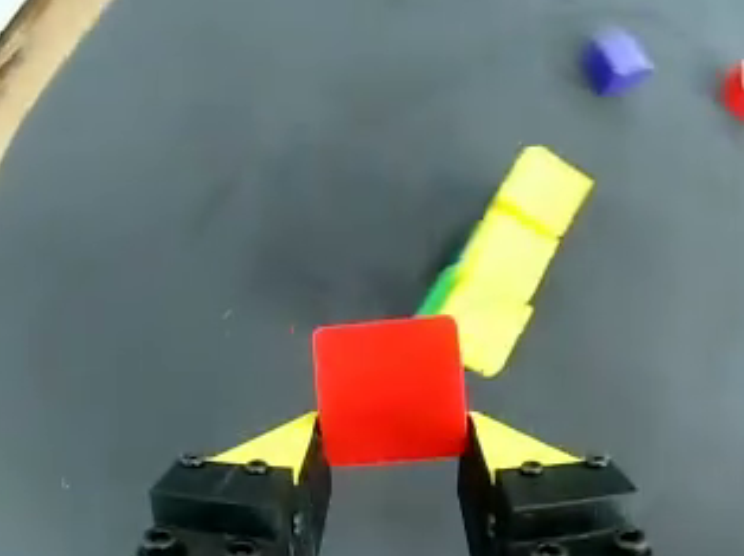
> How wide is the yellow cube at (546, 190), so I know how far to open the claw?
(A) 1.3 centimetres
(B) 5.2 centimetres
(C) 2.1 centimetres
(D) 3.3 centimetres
D
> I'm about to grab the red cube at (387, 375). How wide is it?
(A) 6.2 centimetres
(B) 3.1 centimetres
B
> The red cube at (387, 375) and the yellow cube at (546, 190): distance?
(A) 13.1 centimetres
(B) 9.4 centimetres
A
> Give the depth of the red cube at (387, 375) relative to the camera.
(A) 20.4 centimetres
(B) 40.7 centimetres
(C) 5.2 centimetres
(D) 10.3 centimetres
D
